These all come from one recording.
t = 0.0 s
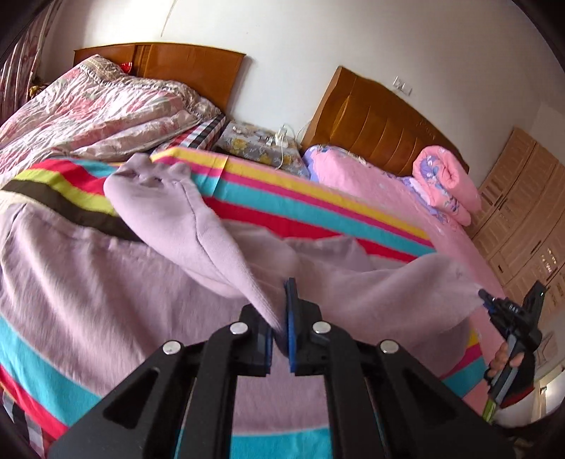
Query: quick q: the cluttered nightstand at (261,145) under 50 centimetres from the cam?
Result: no
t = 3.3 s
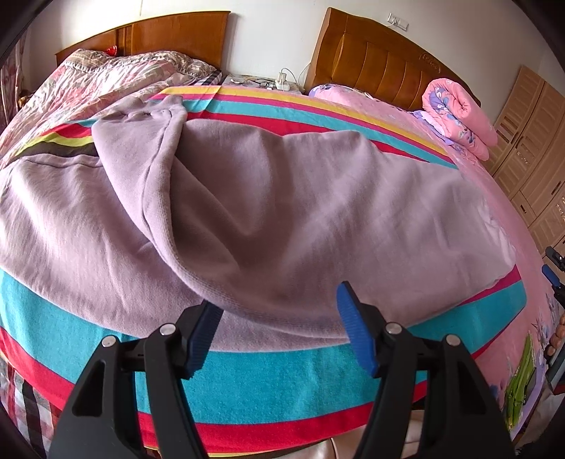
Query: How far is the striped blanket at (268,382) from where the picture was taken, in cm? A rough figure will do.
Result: 12 centimetres
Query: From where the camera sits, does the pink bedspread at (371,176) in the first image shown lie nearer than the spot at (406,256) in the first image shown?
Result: no
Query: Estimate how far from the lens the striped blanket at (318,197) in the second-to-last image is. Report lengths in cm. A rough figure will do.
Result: 51 centimetres
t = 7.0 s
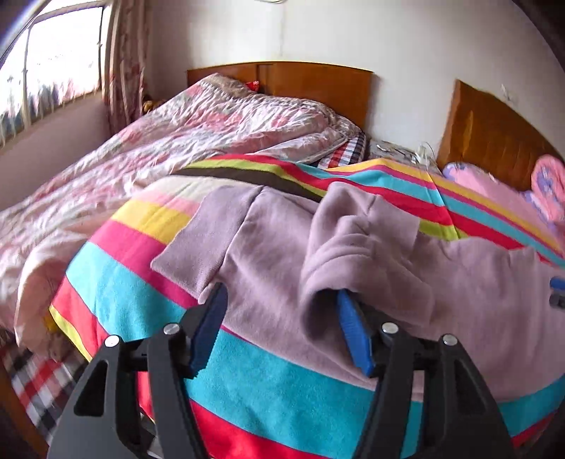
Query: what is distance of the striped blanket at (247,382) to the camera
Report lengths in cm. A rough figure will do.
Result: 13 centimetres
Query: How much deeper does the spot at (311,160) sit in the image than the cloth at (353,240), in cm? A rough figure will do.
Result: 73 centimetres
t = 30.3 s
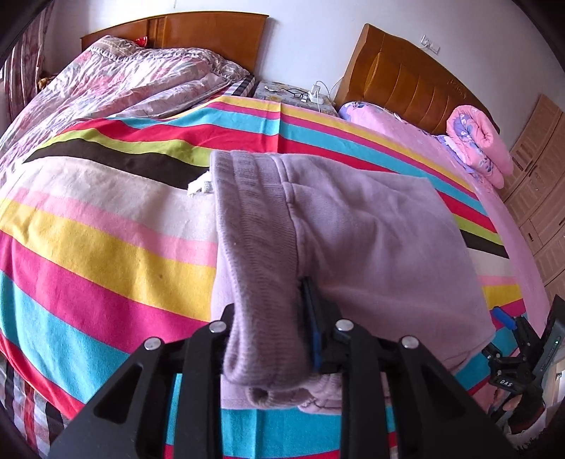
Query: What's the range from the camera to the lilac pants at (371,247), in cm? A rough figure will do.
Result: 15 centimetres
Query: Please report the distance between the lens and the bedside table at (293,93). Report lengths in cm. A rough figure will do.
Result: 113 centimetres
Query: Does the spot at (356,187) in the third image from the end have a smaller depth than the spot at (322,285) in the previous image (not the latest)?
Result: no
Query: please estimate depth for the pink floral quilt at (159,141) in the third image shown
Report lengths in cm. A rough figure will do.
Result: 94 centimetres
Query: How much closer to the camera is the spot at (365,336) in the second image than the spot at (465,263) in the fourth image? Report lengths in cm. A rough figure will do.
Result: 11 centimetres
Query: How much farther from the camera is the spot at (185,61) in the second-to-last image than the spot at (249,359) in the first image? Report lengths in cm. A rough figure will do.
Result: 130 centimetres
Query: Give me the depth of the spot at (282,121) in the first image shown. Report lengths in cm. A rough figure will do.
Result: 143 centimetres
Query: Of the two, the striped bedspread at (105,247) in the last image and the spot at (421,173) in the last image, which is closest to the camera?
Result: the striped bedspread at (105,247) in the last image
